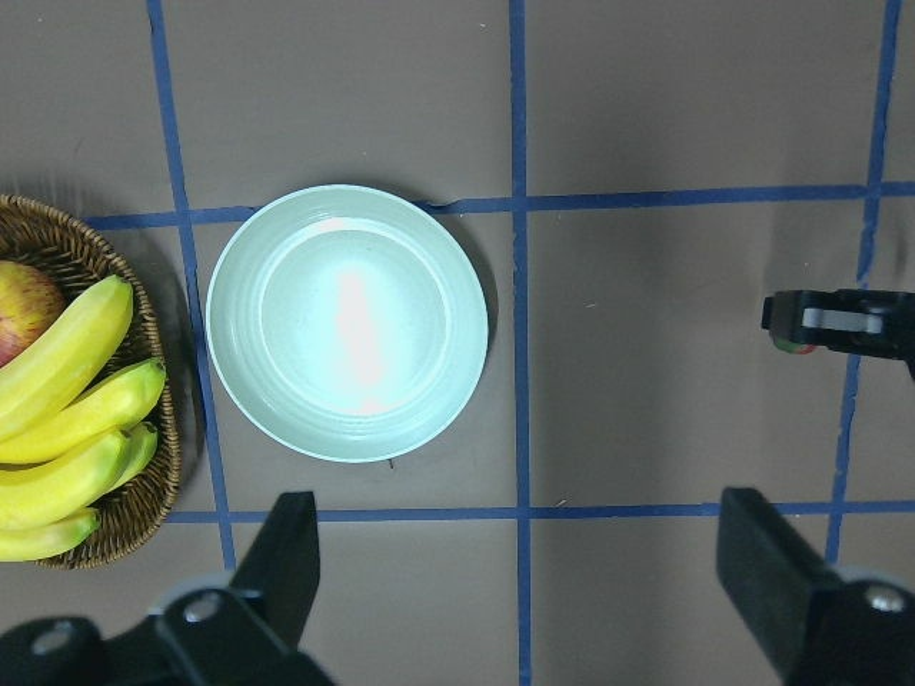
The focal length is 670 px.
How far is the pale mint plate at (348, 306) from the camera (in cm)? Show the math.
True size ~ 19.5 cm
Edges: (206, 323), (486, 323)
Size in the image = 486 - 206 = 280 px
Depth = focal length * true size / size in the image = 670 * 19.5 / 280 = 46.7 cm
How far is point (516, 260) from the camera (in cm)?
47.1
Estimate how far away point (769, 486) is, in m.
0.507
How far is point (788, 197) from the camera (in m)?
0.453
